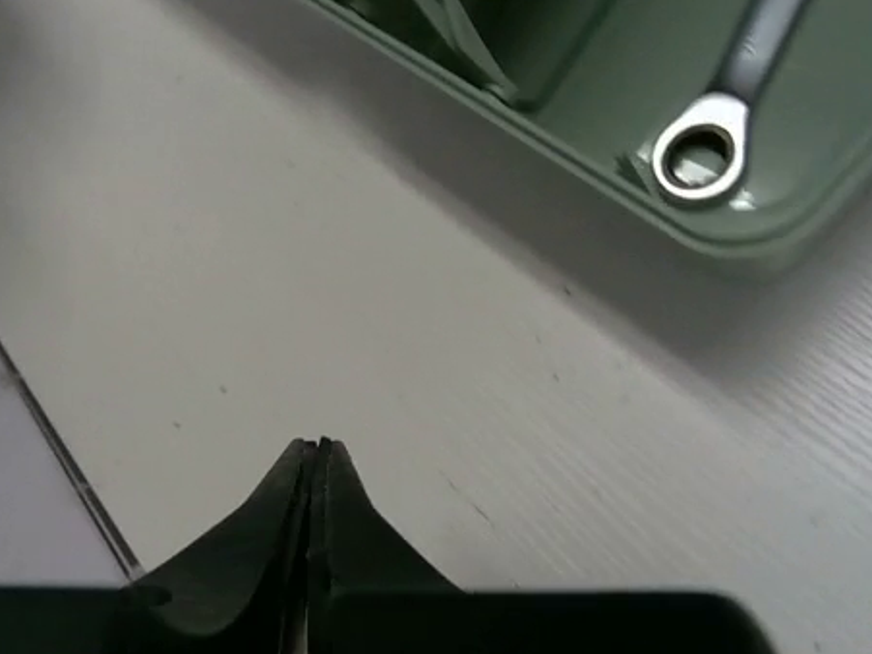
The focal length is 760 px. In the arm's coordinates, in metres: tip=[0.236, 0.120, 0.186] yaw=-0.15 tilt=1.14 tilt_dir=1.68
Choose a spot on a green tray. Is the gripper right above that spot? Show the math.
Green tray: at (540, 24)
Spot straight below the gripper: (548, 490)
Error right in the image ≈ 0.009 m
Error up in the image ≈ 0.195 m
Image right, in the arm's axes = (cos(yaw), sin(yaw)) = (cos(-0.15), sin(-0.15)) = (0.989, -0.149)
Image up, in the arm's axes = (-sin(yaw), cos(yaw)) = (0.149, 0.989)
Move = error right × image right + error up × image up = 0.009 × (0.989, -0.149) + 0.195 × (0.149, 0.989) = (0.038, 0.192) m
Target = tip + move = (0.236, 0.120) + (0.038, 0.192) = (0.274, 0.312) m
Distance to move = √(0.038² + 0.192²) = 0.196 m
Lined up (within 0.02 m)? 0.196 ≥ 0.02, so no
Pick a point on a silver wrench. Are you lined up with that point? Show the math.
Silver wrench: at (712, 124)
Spot straight below the gripper: (548, 490)
Error right in the image ≈ 0.070 m
Error up in the image ≈ 0.130 m
Image right, in the arm's axes = (cos(yaw), sin(yaw)) = (cos(-0.15), sin(-0.15)) = (0.989, -0.149)
Image up, in the arm's axes = (-sin(yaw), cos(yaw)) = (0.149, 0.989)
Move = error right × image right + error up × image up = 0.070 × (0.989, -0.149) + 0.130 × (0.149, 0.989) = (0.089, 0.118) m
Target = tip + move = (0.236, 0.120) + (0.089, 0.118) = (0.325, 0.238) m
Distance to move = √(0.089² + 0.118²) = 0.148 m
Lined up (within 0.02 m)? 0.148 ≥ 0.02, so no
